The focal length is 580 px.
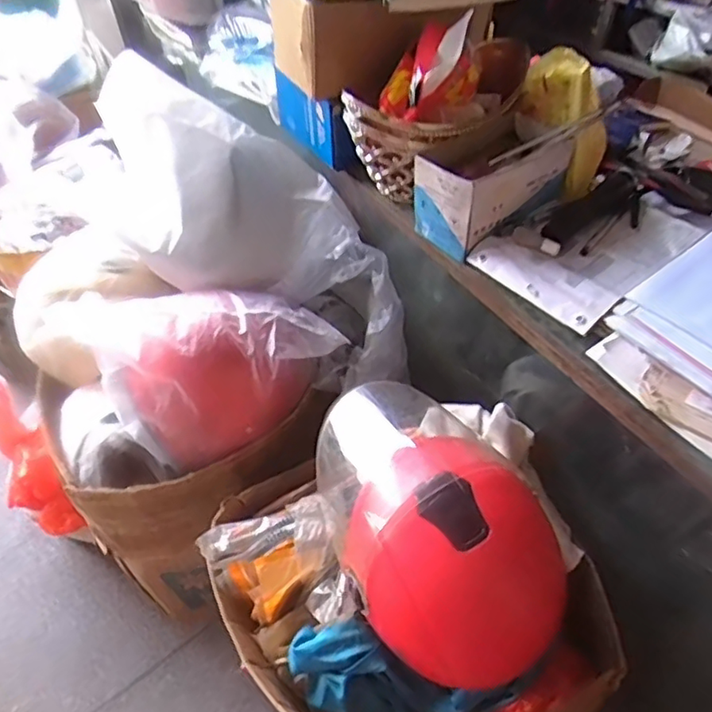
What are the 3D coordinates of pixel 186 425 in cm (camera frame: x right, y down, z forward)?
(-23.2, 9.5, 79.6)

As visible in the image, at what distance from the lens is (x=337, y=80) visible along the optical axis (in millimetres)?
704

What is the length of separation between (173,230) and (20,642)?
1.085 meters

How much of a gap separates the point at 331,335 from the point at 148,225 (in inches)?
12.27

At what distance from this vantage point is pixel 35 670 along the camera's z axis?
4.225 feet

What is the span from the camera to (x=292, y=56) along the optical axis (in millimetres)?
741

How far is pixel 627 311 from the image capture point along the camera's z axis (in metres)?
0.589

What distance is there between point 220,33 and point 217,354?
0.624 m

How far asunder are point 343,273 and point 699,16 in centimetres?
152.5

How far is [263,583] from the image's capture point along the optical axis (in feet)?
2.266

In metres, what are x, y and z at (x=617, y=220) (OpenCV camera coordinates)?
(0.310, -0.161, 0.689)

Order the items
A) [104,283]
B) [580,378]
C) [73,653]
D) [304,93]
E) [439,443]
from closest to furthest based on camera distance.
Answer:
[580,378] → [439,443] → [304,93] → [104,283] → [73,653]

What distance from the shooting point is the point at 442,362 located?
3.014 feet

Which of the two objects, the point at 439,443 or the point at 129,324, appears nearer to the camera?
the point at 439,443

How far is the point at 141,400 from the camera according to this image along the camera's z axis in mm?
791

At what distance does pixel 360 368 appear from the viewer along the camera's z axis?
917 millimetres

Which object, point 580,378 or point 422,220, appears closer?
point 580,378

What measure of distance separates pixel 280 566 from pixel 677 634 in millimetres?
684

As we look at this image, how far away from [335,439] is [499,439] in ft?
0.656

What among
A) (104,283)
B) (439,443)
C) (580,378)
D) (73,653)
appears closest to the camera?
(580,378)

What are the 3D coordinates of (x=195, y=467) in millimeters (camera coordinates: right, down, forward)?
(-235, 163, 848)

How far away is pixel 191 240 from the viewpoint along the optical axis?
841mm
